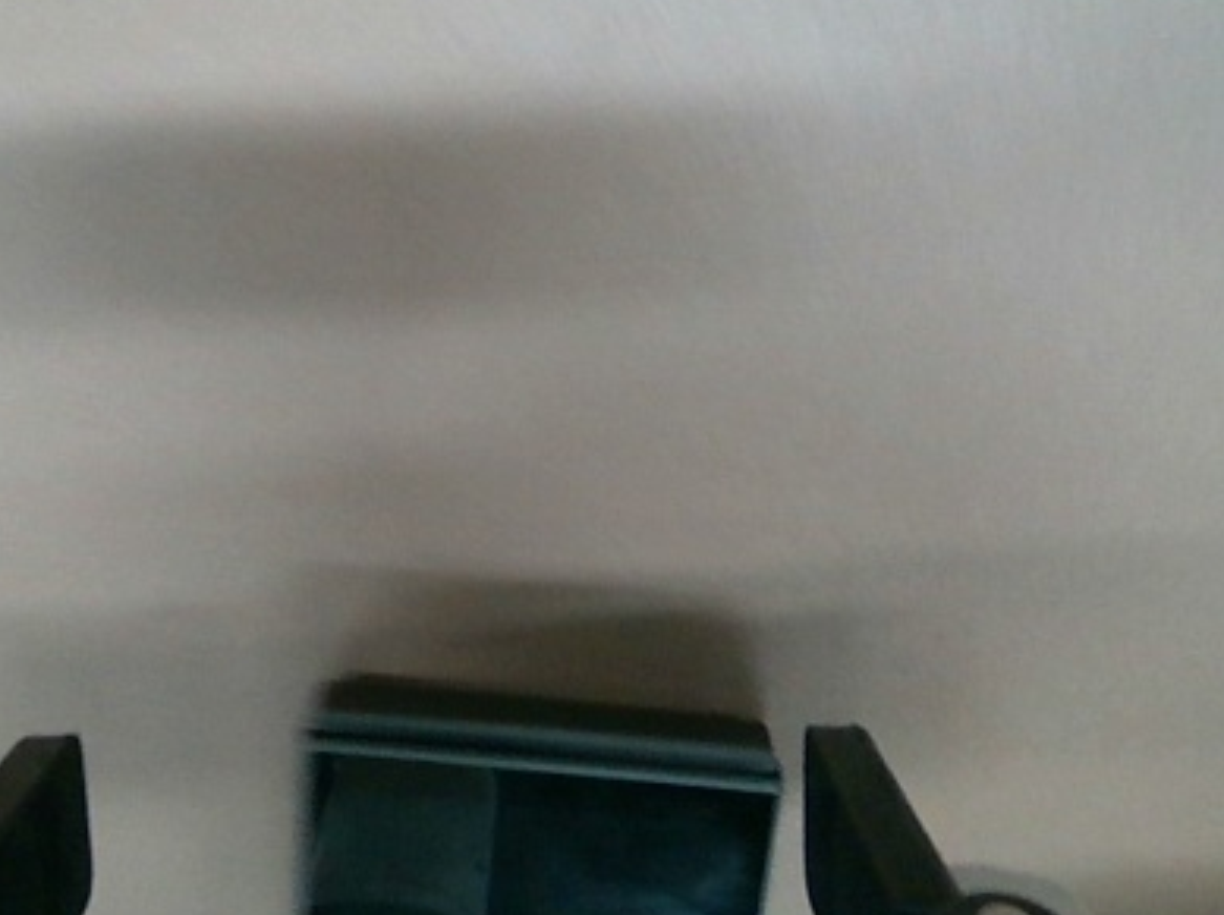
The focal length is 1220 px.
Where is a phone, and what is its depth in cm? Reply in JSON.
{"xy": [536, 872], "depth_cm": 17.3}
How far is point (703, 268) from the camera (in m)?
0.17
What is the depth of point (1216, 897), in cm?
18.9
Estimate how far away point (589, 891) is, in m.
0.17
